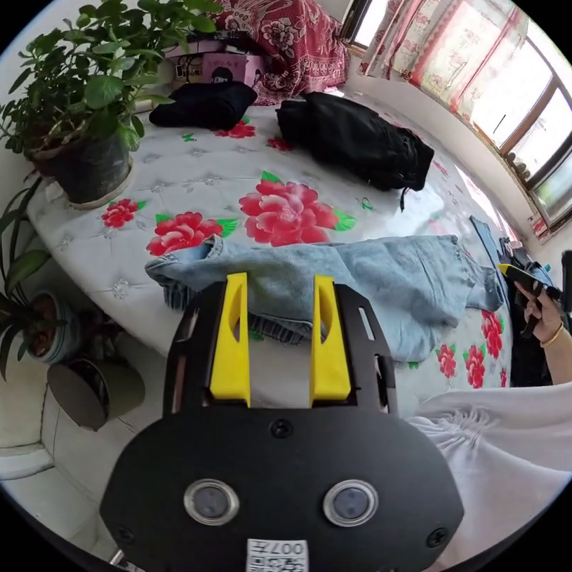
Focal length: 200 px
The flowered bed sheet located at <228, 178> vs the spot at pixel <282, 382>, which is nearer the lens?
The spot at pixel <282, 382>.
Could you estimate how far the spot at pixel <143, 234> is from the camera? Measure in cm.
Somewhere near 30.7 cm.
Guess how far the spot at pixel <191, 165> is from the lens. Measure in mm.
That's 395 mm.
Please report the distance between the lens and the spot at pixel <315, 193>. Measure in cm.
It's roughly 44.6 cm from the lens.
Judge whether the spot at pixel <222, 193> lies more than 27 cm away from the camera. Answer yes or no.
yes
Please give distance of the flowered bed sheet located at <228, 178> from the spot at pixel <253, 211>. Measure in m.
0.116 m or so.
